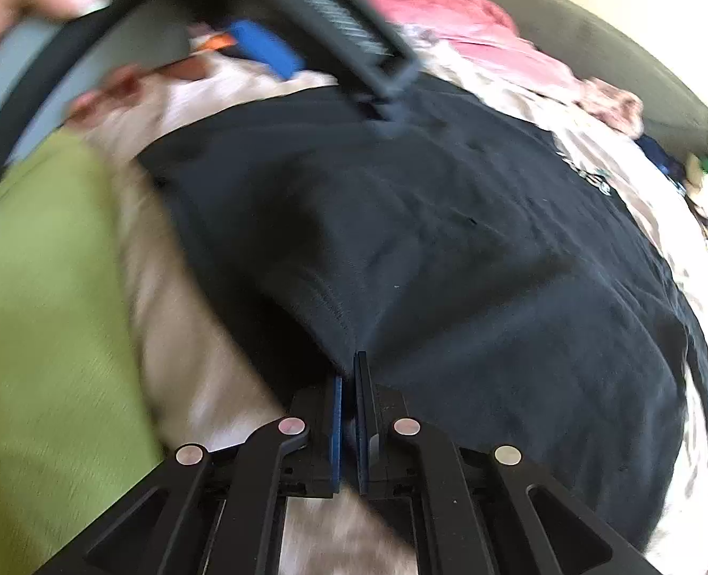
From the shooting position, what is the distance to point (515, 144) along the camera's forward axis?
0.318 m

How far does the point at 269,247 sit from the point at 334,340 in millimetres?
58

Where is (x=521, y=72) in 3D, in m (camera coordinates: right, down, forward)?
(0.523, -0.661, 0.747)

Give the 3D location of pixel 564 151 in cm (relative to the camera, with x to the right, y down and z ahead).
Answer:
(32.4, -20.6, 39.3)

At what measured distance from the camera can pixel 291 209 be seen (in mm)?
155

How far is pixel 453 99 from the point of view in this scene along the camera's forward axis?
34.4 centimetres

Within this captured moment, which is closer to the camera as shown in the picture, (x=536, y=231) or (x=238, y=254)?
(x=238, y=254)

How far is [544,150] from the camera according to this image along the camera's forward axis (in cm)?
34.2

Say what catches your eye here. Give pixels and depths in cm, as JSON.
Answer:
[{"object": "sweater", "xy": [457, 251], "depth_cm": 17.6}]

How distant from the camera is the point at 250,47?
0.475 ft

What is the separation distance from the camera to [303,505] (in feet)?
0.334

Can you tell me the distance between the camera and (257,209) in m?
0.157

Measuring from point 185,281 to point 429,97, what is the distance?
32.7 centimetres

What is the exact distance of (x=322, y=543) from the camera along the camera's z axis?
0.095 m

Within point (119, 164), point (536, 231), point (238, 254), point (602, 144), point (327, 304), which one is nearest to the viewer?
point (327, 304)

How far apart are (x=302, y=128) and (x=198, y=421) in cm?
18.5

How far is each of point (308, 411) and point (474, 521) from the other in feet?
0.172

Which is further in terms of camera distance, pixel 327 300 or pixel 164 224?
pixel 164 224
